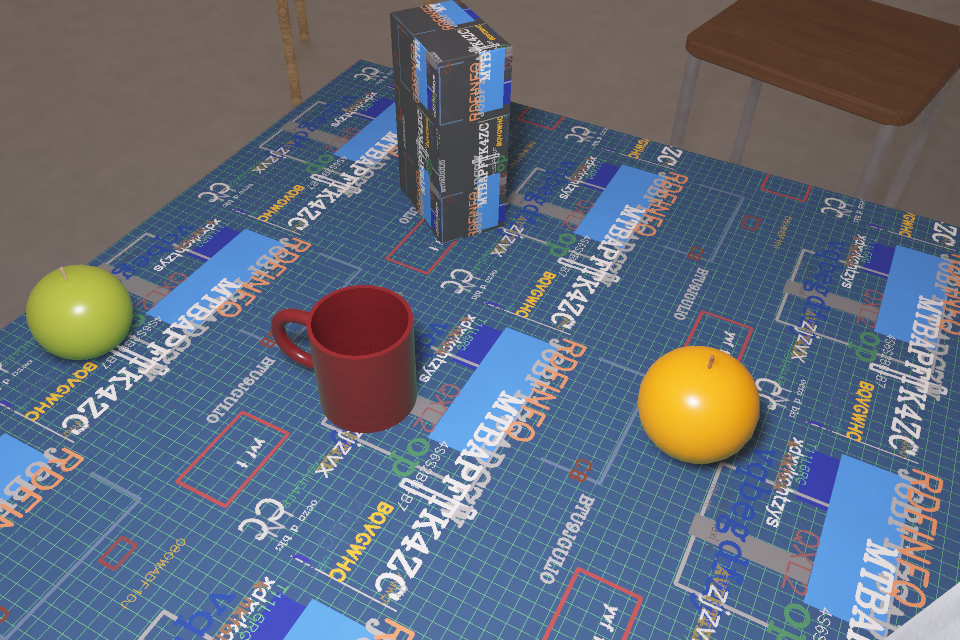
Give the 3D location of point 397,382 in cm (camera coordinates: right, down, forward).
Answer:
(-5.5, 4.2, 55.6)

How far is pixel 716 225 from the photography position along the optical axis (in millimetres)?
751

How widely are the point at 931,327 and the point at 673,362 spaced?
0.869 ft

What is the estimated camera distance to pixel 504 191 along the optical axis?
0.718 m

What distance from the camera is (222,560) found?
0.507 meters

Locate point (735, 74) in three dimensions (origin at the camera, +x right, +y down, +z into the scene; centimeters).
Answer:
(74.6, -71.7, 243.7)

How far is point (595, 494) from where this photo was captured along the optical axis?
545mm

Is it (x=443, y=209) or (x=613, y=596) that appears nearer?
(x=613, y=596)

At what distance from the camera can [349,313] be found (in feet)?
1.925

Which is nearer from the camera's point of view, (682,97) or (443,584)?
(443,584)

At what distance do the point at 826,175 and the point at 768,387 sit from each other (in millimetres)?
1651

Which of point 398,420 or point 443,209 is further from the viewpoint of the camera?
point 443,209

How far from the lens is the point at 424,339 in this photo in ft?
2.111

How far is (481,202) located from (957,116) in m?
2.098

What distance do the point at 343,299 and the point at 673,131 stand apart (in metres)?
1.303

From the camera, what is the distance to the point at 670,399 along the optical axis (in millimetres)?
525

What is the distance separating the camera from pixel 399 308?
0.572m

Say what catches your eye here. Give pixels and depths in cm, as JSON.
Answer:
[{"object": "box", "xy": [452, 117], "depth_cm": 64.2}]
